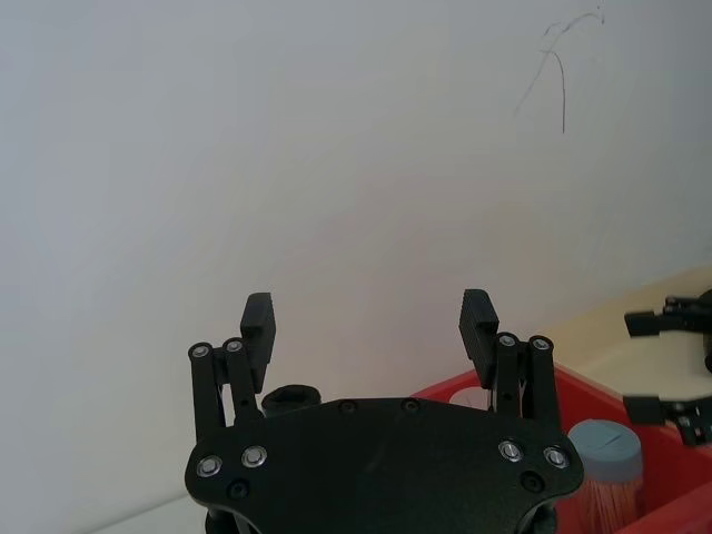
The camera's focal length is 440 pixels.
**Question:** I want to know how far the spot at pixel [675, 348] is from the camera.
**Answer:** ~611 mm.

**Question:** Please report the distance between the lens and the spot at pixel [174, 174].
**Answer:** ~429 mm.

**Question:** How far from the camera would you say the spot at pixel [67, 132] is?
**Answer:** ~389 mm.

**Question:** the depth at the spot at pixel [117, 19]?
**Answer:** ~382 mm.

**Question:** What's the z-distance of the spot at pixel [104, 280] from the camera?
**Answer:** ~432 mm.

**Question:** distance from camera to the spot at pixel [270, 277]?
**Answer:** ~495 mm.

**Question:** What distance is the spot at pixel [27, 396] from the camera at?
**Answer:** ~424 mm.

